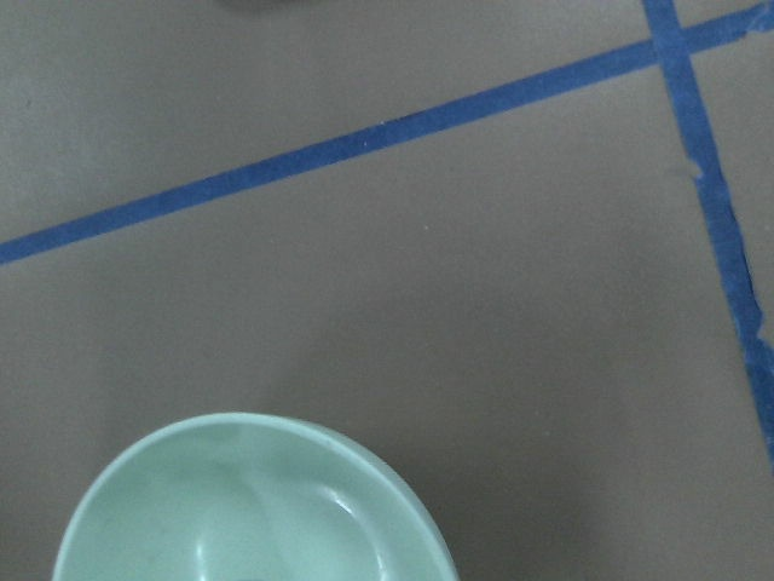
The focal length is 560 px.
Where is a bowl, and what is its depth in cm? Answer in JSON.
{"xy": [221, 496], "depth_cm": 21.2}
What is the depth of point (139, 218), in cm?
24.5
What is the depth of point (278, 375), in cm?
22.6
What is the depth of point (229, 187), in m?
0.235
